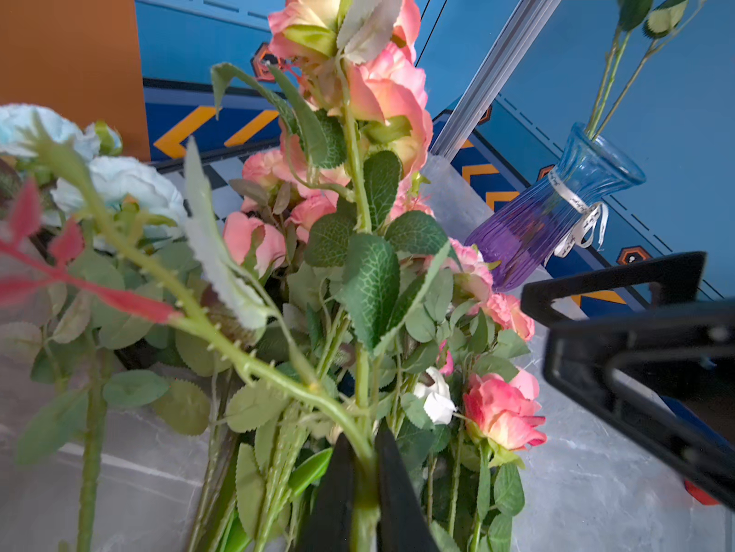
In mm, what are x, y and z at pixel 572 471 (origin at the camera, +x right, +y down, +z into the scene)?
(239, 212, 362)

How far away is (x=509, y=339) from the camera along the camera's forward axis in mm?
379

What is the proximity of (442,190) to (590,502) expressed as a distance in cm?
49.1

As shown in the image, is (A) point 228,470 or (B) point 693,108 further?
(B) point 693,108

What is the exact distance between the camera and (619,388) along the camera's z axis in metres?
0.074

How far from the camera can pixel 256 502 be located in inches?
7.93

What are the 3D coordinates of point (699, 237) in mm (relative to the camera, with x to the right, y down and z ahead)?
(510, -56, 472)

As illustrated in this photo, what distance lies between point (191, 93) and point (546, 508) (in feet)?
1.879

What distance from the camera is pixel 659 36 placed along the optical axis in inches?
12.80

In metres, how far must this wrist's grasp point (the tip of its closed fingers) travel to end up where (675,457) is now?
0.074

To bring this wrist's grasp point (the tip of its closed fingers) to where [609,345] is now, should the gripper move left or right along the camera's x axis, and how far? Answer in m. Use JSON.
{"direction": "right", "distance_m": 0.058}

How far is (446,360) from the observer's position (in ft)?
1.055

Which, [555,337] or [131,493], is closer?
[555,337]

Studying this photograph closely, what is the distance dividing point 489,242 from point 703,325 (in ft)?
1.349

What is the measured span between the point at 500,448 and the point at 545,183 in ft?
1.002

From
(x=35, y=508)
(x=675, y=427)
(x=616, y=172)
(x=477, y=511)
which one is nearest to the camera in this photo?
(x=675, y=427)

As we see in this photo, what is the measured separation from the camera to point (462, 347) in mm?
343

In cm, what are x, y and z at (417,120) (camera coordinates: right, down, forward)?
(2.2, -6.3, 13.3)

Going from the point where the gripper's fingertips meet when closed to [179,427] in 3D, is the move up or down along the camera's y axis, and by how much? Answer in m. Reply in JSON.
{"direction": "down", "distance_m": 0.044}

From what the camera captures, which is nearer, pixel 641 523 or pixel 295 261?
pixel 295 261

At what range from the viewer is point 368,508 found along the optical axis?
0.073 metres

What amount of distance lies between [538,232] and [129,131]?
1.689 ft

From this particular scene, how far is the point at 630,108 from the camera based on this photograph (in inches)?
19.50

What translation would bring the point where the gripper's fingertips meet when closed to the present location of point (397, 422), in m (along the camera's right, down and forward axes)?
(0.022, 0.053, 0.137)

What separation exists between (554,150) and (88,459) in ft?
2.388

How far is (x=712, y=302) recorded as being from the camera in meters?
0.067

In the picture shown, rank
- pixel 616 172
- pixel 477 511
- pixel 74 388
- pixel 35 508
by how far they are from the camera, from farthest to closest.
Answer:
pixel 616 172
pixel 477 511
pixel 35 508
pixel 74 388
